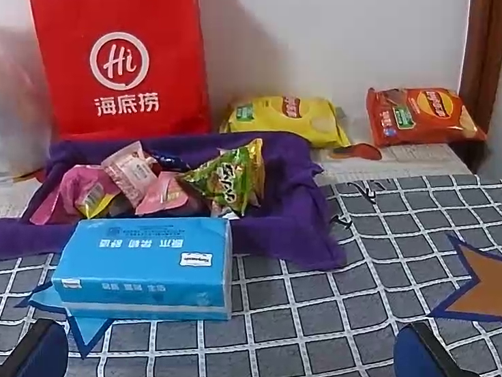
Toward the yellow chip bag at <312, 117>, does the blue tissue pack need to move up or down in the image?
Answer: Up.
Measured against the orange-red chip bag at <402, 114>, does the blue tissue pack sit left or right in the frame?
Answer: Left.
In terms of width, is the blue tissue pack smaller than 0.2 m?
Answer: Yes.
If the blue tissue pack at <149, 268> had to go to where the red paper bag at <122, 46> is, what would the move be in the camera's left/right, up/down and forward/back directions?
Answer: Left: 0.078 m / up: 0.270 m / forward: 0.179 m.
